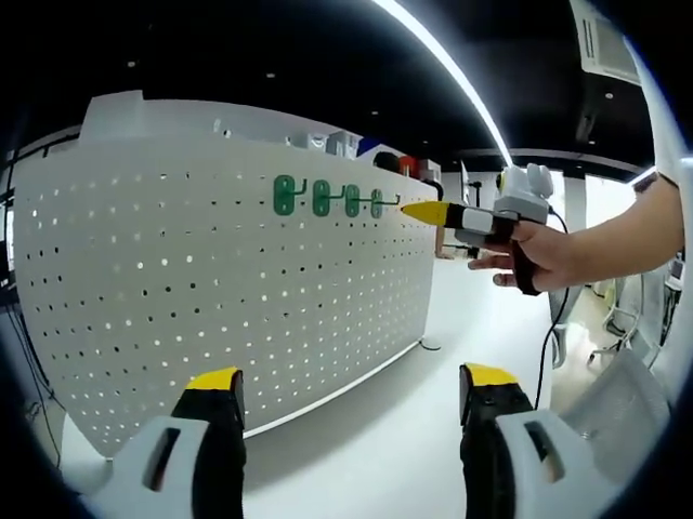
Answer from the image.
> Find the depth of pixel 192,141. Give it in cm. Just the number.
15.3
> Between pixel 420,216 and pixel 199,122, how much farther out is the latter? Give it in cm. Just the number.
152.2
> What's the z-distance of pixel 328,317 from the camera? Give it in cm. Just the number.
31.0
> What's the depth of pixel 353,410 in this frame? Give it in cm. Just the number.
31.6
